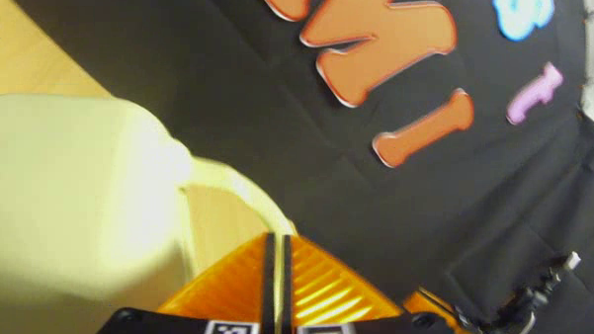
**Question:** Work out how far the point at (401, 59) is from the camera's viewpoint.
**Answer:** Around 62.0 centimeters.

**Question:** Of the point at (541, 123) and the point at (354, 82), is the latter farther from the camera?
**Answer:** No.

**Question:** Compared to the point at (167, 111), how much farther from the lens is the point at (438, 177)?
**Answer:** Around 39.3 centimeters.

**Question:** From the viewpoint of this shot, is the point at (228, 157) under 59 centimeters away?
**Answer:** No.

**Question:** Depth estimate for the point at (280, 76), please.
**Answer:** Around 60.2 centimeters.

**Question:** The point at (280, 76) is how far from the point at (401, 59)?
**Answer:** Around 27.0 centimeters.

